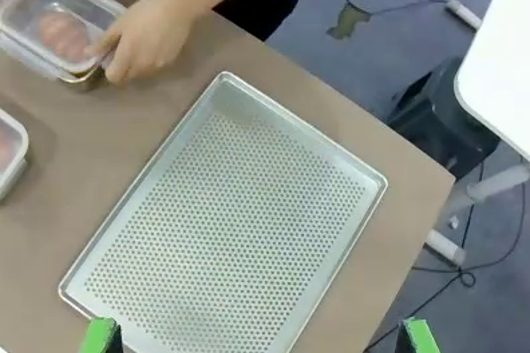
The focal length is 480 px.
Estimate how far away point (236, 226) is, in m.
0.673
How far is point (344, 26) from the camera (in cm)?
182.8
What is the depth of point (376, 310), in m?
0.675
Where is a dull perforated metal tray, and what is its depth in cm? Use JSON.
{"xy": [222, 248], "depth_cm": 66.3}
